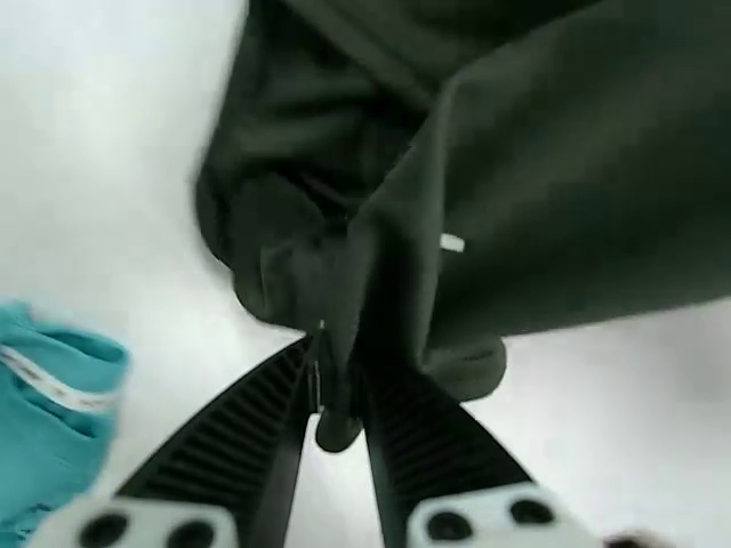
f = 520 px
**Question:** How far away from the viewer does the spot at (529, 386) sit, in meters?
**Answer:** Roughly 0.238 m.

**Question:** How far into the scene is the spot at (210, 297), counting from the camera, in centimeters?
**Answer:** It's roughly 22.8 cm from the lens.

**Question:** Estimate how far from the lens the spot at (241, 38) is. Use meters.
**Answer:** Looks like 0.195 m.

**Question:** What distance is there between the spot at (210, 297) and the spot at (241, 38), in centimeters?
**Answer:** About 10.6 cm.

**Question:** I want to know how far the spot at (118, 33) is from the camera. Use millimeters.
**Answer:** 196 mm from the camera.

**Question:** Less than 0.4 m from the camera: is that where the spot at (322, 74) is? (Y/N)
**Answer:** Y.

